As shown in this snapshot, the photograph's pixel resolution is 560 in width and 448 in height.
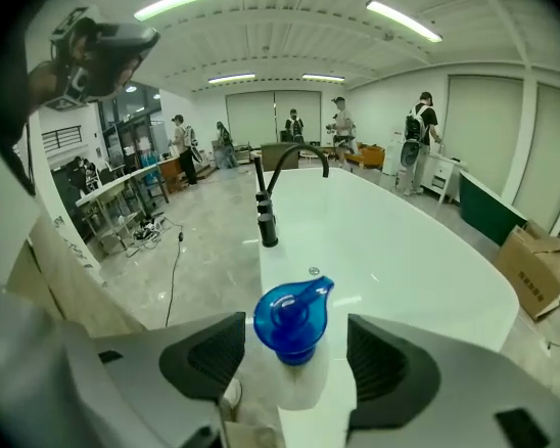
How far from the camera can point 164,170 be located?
3031 millimetres

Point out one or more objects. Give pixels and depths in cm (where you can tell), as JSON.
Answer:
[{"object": "bathtub", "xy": [422, 274], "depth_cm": 50.5}, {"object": "bottle", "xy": [291, 326]}]

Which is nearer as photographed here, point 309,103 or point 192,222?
point 192,222

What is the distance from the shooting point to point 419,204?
186.7 cm

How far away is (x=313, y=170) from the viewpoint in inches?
50.28

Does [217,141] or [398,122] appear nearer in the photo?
[398,122]

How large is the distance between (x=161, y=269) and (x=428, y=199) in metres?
3.79

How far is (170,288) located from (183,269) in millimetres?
205

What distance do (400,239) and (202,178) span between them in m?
4.52

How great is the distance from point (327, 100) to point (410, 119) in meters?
3.72

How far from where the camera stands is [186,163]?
3298 mm

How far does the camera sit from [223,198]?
2.46 meters

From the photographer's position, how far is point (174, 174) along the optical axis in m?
3.17

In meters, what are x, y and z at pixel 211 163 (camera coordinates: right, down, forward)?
(-2.501, -2.224, 5.297)

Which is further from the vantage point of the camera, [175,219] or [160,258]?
[175,219]

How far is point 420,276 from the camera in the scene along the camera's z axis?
51.3 centimetres

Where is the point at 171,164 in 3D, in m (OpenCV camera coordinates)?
(-2.409, -1.358, 3.017)

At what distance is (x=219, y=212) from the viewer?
6.705ft
